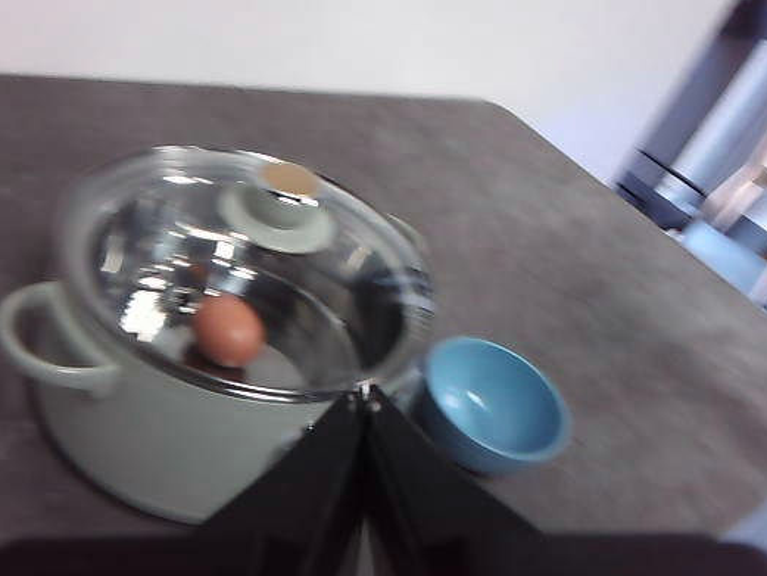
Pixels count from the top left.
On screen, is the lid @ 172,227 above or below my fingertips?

above

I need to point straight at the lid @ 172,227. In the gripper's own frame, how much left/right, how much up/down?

13.5 centimetres left, 6.5 centimetres down

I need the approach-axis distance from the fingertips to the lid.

34.3 centimetres

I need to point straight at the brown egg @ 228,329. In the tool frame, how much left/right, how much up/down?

9.4 centimetres left, 12.9 centimetres down

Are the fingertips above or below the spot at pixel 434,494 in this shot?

above

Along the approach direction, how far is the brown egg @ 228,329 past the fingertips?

30.8 centimetres

